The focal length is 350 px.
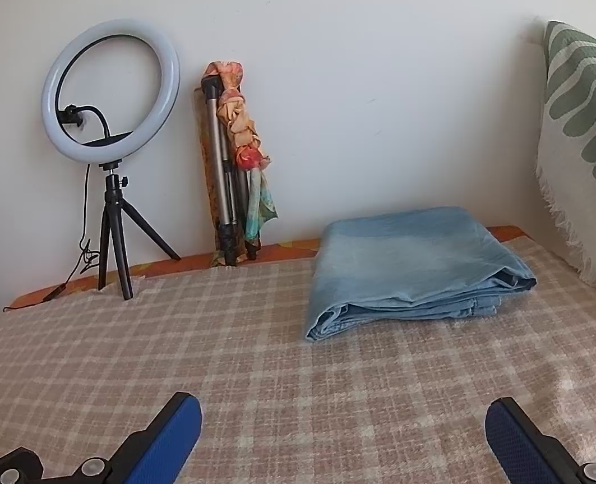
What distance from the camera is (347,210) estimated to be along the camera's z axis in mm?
596

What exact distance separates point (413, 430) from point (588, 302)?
1.004 ft

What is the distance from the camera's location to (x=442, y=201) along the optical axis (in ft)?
1.906

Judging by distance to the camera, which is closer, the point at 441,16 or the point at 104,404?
the point at 104,404

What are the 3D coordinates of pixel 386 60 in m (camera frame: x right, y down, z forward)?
(0.130, -0.297, 0.494)

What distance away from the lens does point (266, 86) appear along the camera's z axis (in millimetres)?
520

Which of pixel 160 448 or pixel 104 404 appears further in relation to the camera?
pixel 104 404

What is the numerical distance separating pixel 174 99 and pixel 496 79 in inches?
20.99

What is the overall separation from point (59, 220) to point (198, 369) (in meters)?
0.521

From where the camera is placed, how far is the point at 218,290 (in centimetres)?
48.0

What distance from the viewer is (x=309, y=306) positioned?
1.185ft

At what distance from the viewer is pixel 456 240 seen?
0.436 m

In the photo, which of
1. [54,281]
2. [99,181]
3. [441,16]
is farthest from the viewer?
[54,281]

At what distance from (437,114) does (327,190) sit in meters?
0.229

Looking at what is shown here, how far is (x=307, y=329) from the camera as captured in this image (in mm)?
339

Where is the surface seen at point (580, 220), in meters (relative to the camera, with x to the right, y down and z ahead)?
(0.406, -0.049, 0.386)

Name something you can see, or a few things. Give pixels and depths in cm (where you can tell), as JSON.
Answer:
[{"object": "folded tripod", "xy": [225, 175], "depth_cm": 50.7}, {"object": "pants", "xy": [416, 265], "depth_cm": 39.7}, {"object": "colourful scarf", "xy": [248, 153], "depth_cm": 49.4}, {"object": "ring light", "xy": [111, 91]}]

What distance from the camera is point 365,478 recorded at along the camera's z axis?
19.5 cm
